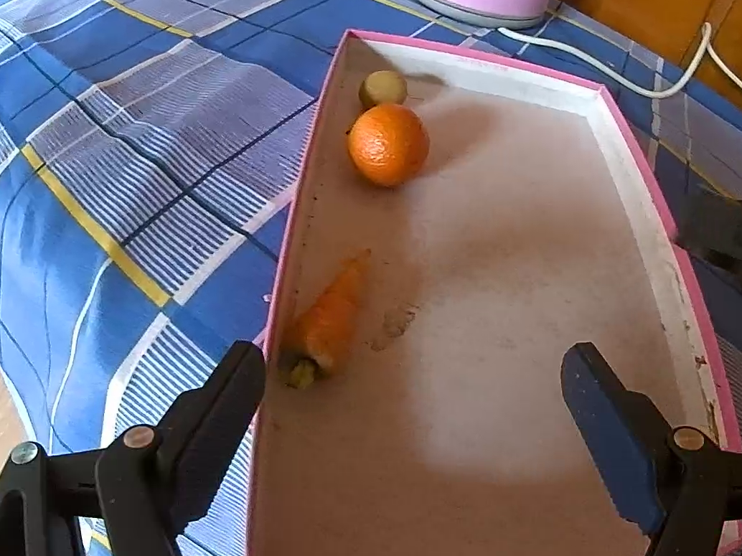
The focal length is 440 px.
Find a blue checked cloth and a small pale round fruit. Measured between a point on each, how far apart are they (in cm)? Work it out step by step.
Blue checked cloth: pixel (118, 120), depth: about 21.5 cm
Small pale round fruit: pixel (381, 85), depth: about 24.1 cm
Difference across the image: about 15.7 cm
Depth difference = 24.1 - 21.5 = 2.6 cm
Straight-line distance = sqrt(difference across the image^2 + depth difference^2) = sqrt(15.7^2 + 2.6^2) = 15.9 cm
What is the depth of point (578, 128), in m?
0.291
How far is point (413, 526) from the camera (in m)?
0.124
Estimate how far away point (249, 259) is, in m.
0.178
